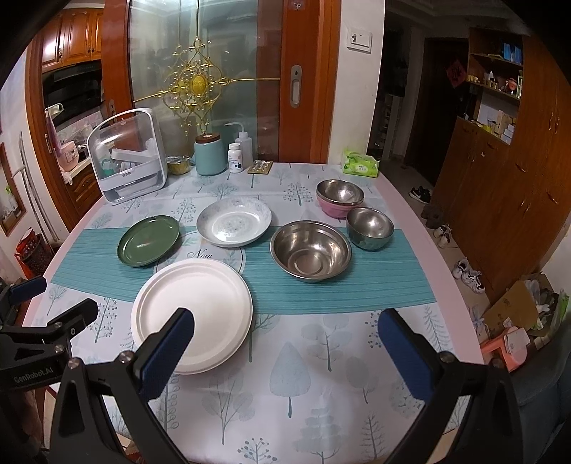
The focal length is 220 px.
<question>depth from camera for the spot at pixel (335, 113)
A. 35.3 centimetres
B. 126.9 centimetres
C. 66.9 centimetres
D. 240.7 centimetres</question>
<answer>C. 66.9 centimetres</answer>
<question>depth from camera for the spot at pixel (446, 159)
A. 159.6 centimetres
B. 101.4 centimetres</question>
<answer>A. 159.6 centimetres</answer>
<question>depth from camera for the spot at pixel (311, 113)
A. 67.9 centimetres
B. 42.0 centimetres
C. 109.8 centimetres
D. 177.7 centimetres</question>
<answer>A. 67.9 centimetres</answer>
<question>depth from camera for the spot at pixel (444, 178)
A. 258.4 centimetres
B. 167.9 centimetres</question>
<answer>B. 167.9 centimetres</answer>
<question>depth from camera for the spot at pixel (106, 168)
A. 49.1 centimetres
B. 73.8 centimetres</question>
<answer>A. 49.1 centimetres</answer>
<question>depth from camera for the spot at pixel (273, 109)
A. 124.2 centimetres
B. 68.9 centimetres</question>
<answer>B. 68.9 centimetres</answer>
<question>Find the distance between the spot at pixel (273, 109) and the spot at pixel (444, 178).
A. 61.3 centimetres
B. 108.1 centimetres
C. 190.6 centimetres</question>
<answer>C. 190.6 centimetres</answer>
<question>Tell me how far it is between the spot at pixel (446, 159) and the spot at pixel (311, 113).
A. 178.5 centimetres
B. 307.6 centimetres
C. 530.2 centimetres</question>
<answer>A. 178.5 centimetres</answer>
